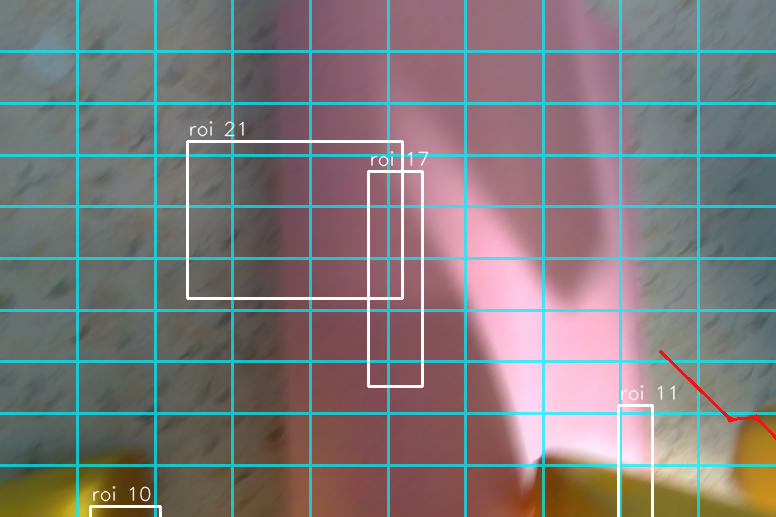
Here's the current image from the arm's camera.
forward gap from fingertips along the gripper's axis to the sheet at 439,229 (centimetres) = 2.4
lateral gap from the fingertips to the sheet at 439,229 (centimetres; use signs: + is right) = +1.8
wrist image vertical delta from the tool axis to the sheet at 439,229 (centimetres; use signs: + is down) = -3.7
